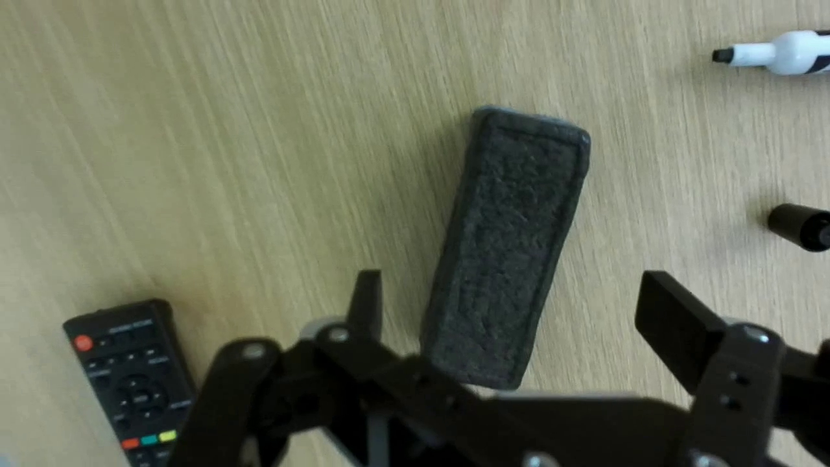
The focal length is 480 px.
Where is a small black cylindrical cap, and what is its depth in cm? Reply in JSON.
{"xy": [797, 226], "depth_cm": 20.8}
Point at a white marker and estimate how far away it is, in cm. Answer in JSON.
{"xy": [787, 53], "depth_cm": 19.3}
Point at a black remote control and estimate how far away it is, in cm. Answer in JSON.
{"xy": [137, 395], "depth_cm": 25.1}
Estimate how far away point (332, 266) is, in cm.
25.1
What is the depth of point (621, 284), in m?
0.24
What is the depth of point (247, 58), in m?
0.23
